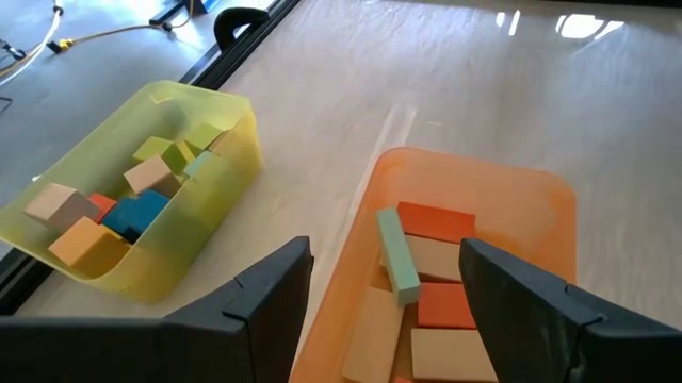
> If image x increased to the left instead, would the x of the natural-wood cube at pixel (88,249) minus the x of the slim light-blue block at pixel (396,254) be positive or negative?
positive
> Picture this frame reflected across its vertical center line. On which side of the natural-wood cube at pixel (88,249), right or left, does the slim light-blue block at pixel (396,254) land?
left
